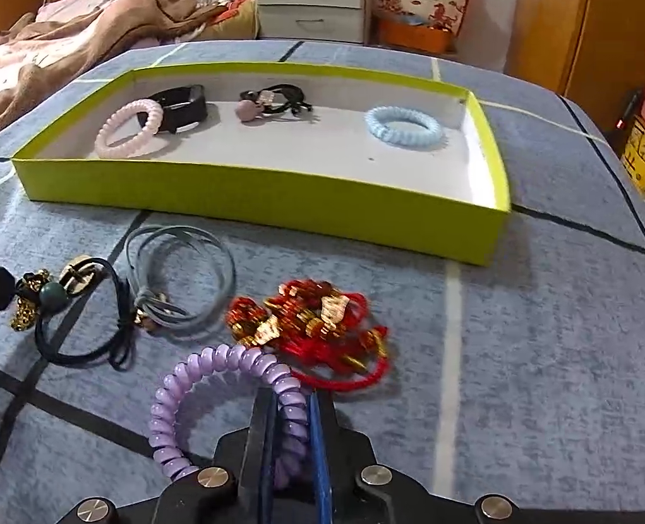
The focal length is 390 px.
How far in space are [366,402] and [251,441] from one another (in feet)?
0.17

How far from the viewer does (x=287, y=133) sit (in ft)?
0.80

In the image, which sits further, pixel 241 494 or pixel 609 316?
pixel 609 316

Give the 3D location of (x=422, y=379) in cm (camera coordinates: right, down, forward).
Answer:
(3.6, 4.1, 13.1)

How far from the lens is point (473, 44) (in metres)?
1.49

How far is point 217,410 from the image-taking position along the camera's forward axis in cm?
11.9

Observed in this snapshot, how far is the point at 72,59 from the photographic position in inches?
25.93

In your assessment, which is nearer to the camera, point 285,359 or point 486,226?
point 285,359

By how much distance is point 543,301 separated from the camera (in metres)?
0.16

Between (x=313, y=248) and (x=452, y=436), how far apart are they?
9.8 cm

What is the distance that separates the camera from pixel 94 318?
0.14 meters

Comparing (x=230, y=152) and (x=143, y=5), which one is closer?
(x=230, y=152)

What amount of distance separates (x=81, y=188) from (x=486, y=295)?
213 millimetres

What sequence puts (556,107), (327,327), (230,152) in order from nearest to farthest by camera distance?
(327,327)
(230,152)
(556,107)

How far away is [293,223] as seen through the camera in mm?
176

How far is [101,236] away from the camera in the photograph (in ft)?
0.58

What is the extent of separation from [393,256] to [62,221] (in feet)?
0.59

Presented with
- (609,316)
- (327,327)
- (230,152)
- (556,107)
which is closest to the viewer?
(327,327)

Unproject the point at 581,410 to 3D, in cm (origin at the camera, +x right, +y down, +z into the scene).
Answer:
(10.4, 5.5, 12.1)

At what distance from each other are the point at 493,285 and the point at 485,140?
0.298 feet

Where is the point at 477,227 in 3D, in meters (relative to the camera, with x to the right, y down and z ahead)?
(0.066, -0.016, 0.155)

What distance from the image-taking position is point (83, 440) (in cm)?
10.4

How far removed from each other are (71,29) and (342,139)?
1.47 metres
